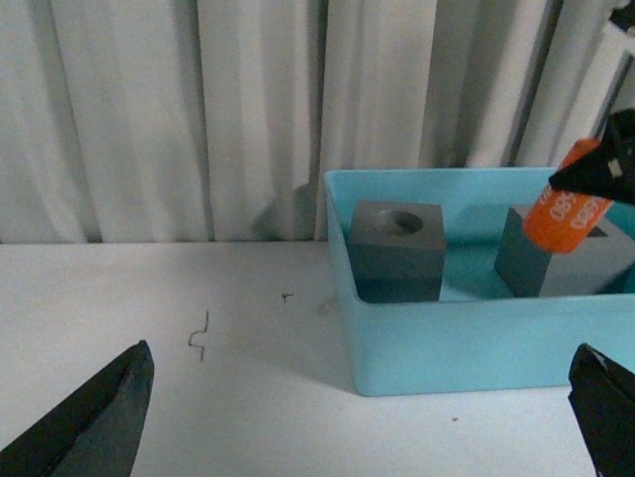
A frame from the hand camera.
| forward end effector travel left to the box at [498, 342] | 0.224 metres |
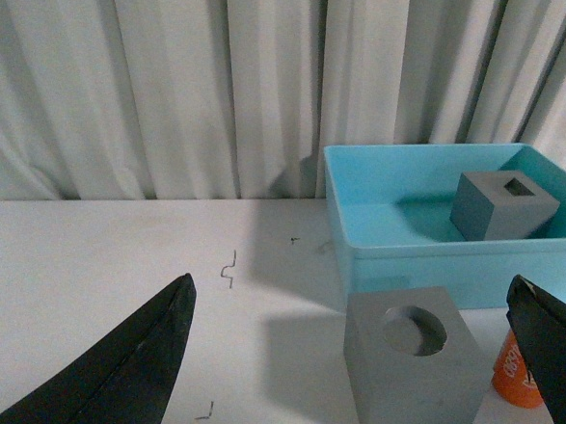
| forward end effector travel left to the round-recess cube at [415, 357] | 0.112 metres |
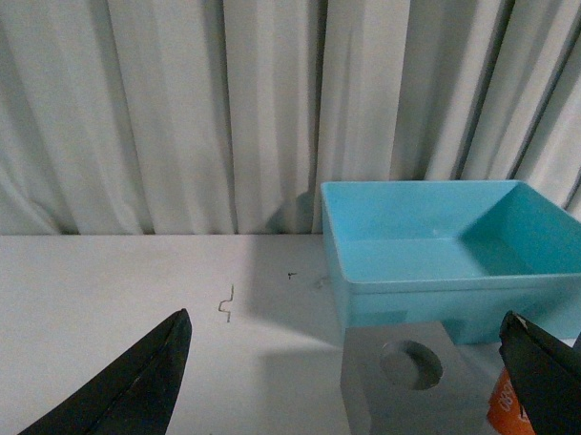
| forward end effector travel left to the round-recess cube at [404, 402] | 0.103 metres |
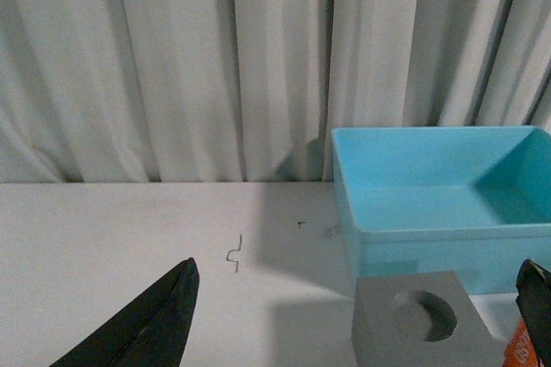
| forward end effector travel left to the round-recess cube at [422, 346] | 0.108 metres |
